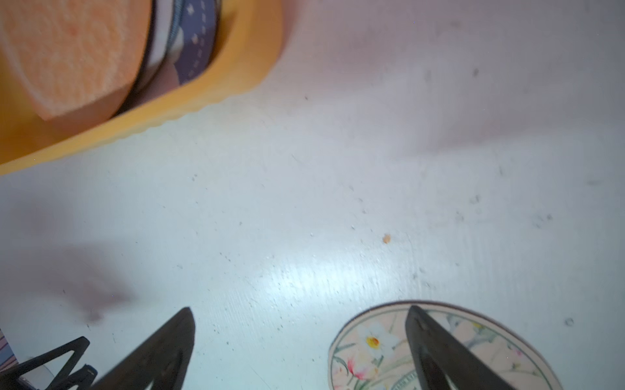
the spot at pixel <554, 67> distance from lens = 0.128 metres
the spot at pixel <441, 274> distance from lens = 0.171 metres
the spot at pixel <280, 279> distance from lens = 0.217 metres
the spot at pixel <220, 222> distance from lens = 0.225 metres
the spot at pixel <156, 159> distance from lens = 0.232 metres
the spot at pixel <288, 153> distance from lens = 0.187 metres
